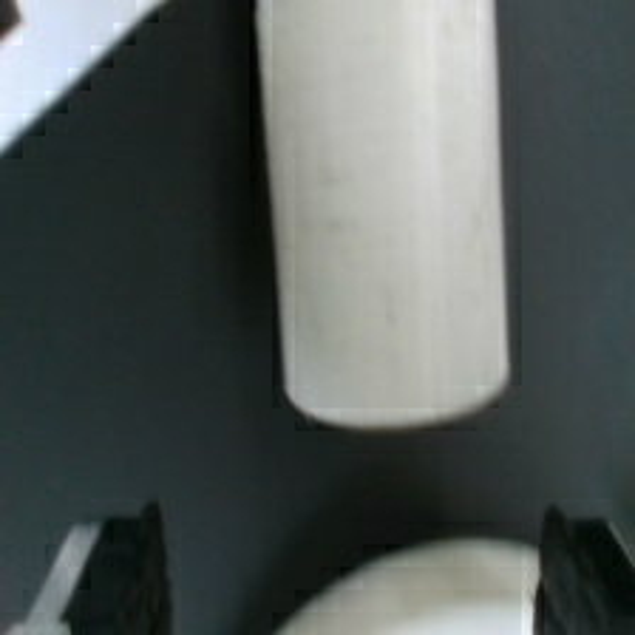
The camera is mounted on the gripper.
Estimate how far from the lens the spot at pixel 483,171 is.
Close to 0.071 m.
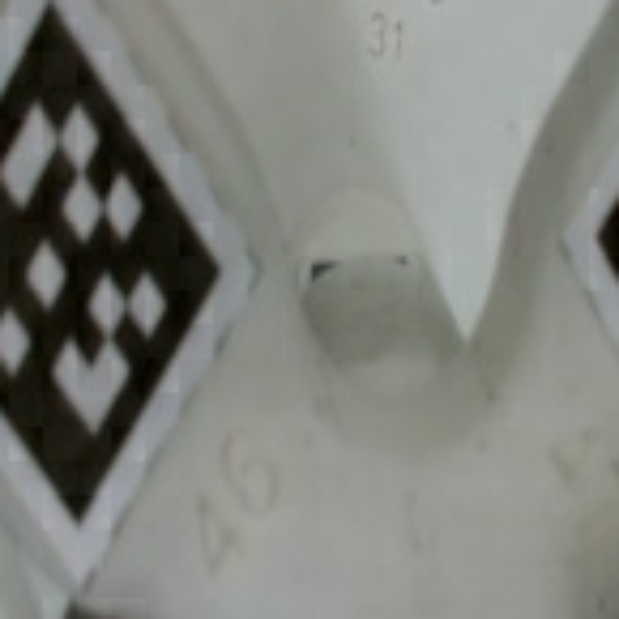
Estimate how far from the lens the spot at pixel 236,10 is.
Close to 0.168 m.
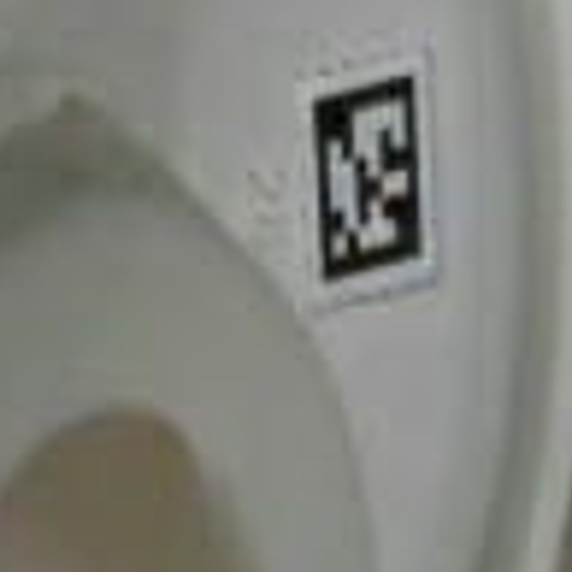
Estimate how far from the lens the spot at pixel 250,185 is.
Close to 0.172 m.
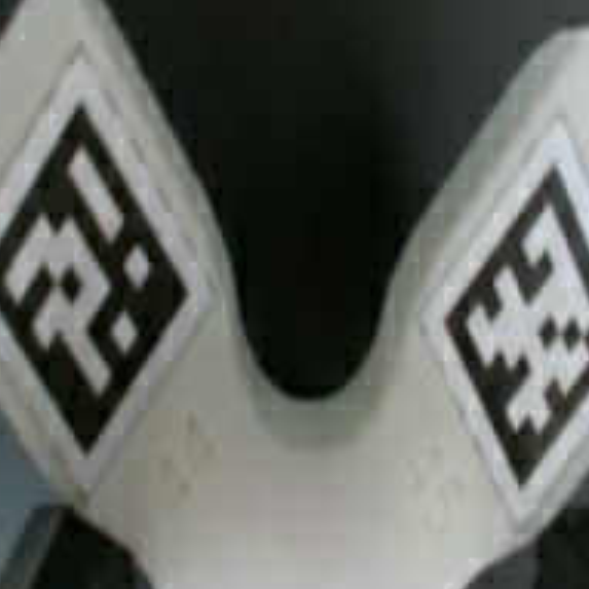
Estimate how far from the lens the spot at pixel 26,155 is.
Close to 0.061 m.
